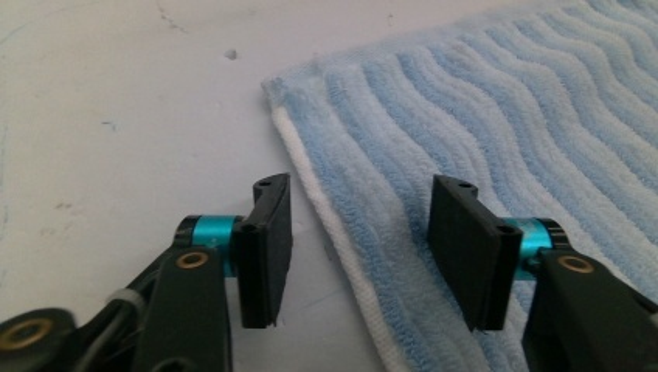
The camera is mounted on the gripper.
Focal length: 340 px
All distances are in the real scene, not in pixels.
Point (56, 109) is how far from point (117, 135)?
Answer:
About 2.9 cm
From the camera's viewpoint, is point (259, 227) closer in than point (56, 109)? Write 1 for yes and 0 for no.
Answer:
1
Give the depth of point (117, 135) relative to the camera.
Answer:
About 12.6 cm
What's the spatial distance between point (543, 194) and point (259, 227)?
Answer:
About 10.8 cm
Point (543, 194) is less than 5.5 cm from camera, true? Write 1 for yes and 0 for no.
Answer:
0
From point (506, 287), how far is point (547, 261)?
Answer:
About 0.9 cm
Report the depth value at point (388, 160).
Answer:
About 12.7 cm
